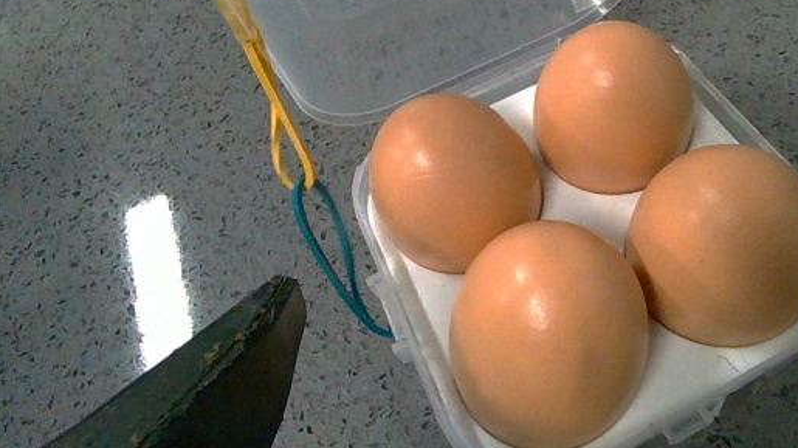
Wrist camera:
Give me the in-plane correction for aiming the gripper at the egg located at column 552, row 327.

Just 0.3 cm right and 1.3 cm down.

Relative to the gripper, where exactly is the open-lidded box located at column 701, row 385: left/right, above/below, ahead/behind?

Move 3.4 cm right, 3.2 cm down and 0.9 cm forward.

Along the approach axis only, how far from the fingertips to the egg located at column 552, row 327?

Close to 0.6 cm.

